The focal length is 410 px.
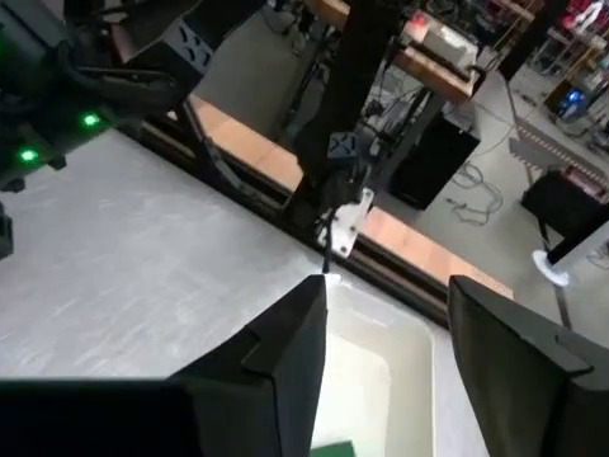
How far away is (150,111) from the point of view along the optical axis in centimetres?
35.2

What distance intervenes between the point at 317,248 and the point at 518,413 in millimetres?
536

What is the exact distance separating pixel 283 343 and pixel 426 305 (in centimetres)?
56.7

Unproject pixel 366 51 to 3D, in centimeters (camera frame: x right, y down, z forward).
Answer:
(6.3, -18.1, 41.7)

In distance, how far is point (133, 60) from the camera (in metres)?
0.33

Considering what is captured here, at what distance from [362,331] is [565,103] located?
213.17 inches

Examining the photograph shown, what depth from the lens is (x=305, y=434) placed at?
81 millimetres

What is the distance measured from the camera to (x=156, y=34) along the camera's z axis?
32.0cm

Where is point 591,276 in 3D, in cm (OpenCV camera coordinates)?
(211.0, 35.0, 284.8)

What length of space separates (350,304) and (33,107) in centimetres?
34.4

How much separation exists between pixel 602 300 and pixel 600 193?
81.8 centimetres

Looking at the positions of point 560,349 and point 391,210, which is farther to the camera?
point 391,210

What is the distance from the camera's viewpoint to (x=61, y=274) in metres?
0.43

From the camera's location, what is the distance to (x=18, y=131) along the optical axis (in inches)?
13.24

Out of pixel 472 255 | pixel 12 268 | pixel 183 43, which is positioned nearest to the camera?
pixel 183 43

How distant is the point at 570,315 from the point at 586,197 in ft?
3.27

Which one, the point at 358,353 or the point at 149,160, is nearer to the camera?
the point at 358,353

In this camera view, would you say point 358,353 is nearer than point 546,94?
Yes

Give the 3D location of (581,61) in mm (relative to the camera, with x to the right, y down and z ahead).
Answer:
(3173, -1913, 4439)

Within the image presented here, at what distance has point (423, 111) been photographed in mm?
1917

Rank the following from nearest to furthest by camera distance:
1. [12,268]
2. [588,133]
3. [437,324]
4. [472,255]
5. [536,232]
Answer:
[12,268] → [437,324] → [472,255] → [536,232] → [588,133]

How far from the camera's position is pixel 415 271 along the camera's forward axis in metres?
0.63

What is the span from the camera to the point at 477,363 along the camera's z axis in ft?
0.27
